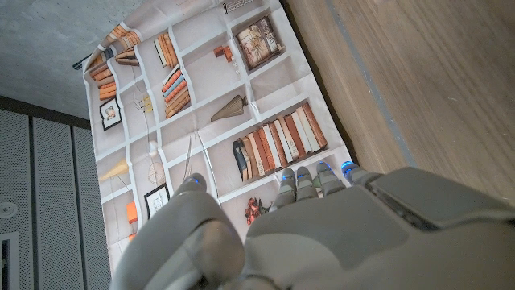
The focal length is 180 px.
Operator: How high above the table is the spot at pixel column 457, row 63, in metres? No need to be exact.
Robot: approx. 0.00 meters
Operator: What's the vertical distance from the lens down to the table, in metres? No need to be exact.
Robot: approx. 0.14 meters
